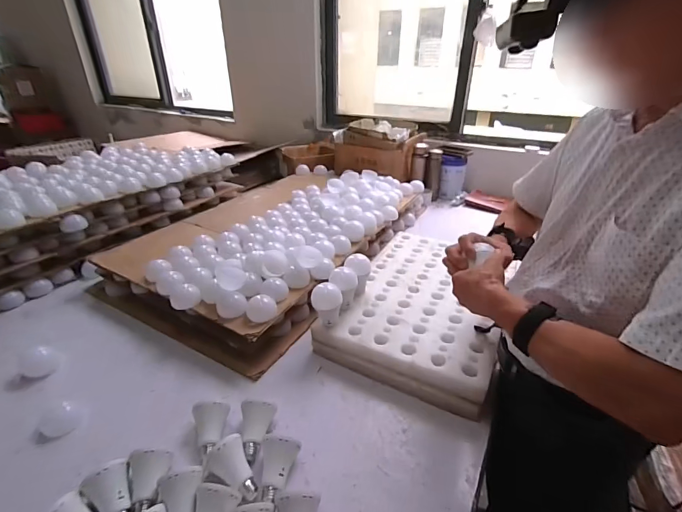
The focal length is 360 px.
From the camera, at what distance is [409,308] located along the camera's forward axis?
32.74 inches

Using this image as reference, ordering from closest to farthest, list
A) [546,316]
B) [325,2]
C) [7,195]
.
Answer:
[546,316]
[7,195]
[325,2]

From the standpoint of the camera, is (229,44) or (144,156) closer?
(144,156)

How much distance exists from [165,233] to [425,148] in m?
1.11

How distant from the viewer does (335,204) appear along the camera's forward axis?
1.20 meters

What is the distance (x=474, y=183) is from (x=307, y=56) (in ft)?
3.94

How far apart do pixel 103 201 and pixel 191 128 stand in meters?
1.70

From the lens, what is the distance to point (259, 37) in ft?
6.71

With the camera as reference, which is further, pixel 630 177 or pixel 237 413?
pixel 237 413

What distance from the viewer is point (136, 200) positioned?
1.20 metres

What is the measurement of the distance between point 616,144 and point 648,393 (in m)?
0.32

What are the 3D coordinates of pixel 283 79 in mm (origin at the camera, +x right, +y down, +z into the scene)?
(-345, -1059, 2132)

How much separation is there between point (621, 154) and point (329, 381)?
61.5 cm

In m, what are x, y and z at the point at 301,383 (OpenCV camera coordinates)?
(-0.081, 0.262, 0.730)

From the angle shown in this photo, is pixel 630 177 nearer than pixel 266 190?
Yes

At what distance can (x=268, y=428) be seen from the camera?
2.044ft

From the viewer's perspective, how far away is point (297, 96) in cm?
216.0

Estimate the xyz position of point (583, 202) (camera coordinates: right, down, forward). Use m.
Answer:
(0.358, -0.079, 0.525)

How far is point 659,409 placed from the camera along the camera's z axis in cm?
36.1

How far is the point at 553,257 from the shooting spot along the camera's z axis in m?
0.57

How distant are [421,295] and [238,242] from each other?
53.4 centimetres

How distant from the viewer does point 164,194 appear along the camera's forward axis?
1264 millimetres

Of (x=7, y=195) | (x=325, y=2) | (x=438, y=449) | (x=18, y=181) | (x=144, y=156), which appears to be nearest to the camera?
(x=438, y=449)
